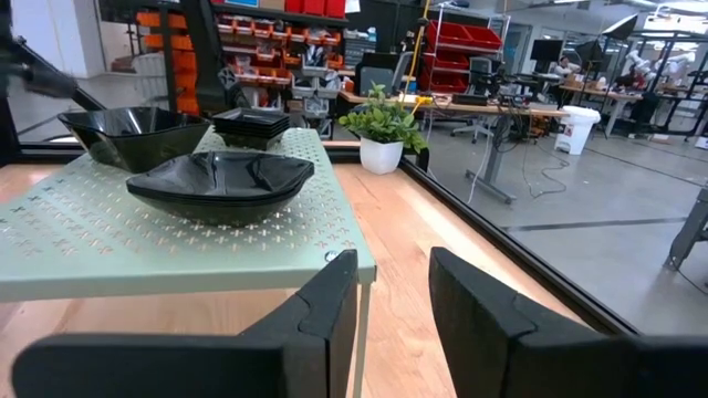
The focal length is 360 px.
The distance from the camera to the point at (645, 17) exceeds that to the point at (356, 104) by 1.70 m.
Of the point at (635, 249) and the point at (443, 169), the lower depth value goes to the point at (635, 249).
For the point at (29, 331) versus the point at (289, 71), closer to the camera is the point at (29, 331).
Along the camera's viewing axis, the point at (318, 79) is 2.30 m out.
